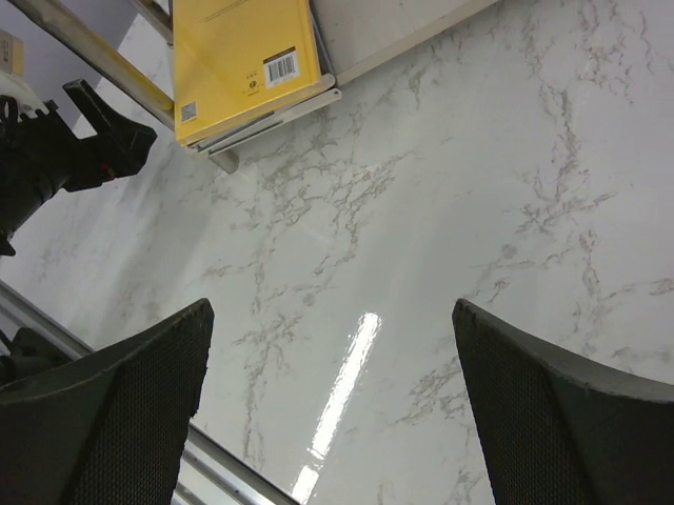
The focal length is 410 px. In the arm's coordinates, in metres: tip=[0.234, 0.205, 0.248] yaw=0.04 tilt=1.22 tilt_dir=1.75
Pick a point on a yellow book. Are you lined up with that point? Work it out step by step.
Yellow book: at (244, 53)
Where the gripper would land if lowered straight down: (428, 359)
Gap right in the image: about -0.128 m
Gap up in the image: about 0.269 m
Image right, in the arm's axes = (cos(yaw), sin(yaw)) = (cos(0.04), sin(0.04)) = (0.999, 0.040)
Image up, in the arm's axes = (-sin(yaw), cos(yaw)) = (-0.040, 0.999)
Move = gap right * image right + gap up * image up = -0.128 * (0.999, 0.040) + 0.269 * (-0.040, 0.999) = (-0.139, 0.264) m
New position = tip + move = (0.234, 0.205) + (-0.139, 0.264) = (0.095, 0.469) m
Distance to move = sqrt((-0.139)^2 + 0.264^2) = 0.298 m
Lined up (within 0.02 m)? 0.298 >= 0.02, so no
